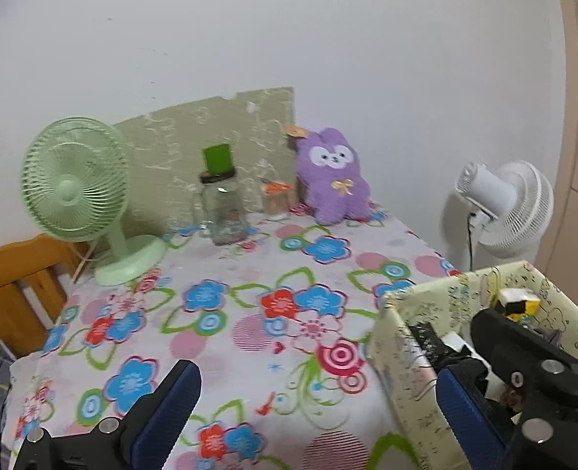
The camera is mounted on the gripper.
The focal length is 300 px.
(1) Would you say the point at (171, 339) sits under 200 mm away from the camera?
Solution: no
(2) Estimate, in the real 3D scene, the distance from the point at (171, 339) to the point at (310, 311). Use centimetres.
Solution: approx. 19.2 cm
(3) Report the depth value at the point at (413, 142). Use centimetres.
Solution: approx. 72.7 cm
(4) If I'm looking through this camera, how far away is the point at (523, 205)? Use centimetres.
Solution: approx. 58.3 cm
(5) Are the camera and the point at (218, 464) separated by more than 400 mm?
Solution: no
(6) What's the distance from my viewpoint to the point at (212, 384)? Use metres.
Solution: approx. 0.293 m
